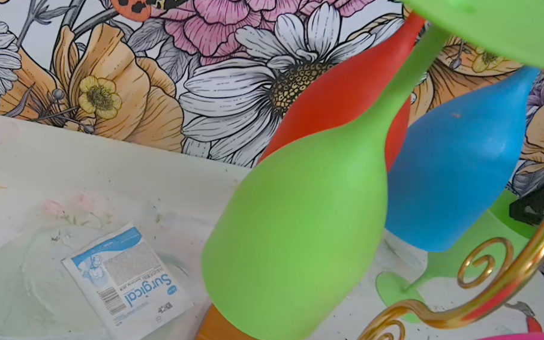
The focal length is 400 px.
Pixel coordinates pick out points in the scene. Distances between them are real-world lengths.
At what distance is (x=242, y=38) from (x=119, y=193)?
0.242 m

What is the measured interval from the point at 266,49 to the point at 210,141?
0.146 meters

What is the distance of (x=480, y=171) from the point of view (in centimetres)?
32.6

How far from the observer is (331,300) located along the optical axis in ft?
0.701

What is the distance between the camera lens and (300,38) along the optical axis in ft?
1.889

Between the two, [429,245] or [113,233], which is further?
[113,233]

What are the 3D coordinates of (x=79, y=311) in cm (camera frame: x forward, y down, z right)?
(34.4, 12.6, -18.3)

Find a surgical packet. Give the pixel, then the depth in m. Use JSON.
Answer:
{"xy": [127, 285], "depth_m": 0.384}

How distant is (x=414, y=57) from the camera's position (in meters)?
0.171

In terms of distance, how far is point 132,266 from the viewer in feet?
1.320

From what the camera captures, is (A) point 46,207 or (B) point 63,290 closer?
(B) point 63,290

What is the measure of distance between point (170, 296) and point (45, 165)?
0.220 metres

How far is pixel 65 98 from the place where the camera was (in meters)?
0.518

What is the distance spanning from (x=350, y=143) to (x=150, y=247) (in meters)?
0.306

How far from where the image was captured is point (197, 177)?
22.67 inches

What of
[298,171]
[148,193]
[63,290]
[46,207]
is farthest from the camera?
[148,193]

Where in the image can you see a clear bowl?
[29,320]

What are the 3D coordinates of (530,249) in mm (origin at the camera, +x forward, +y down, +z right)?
(231, 39, 120)

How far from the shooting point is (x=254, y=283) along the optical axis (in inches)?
8.13
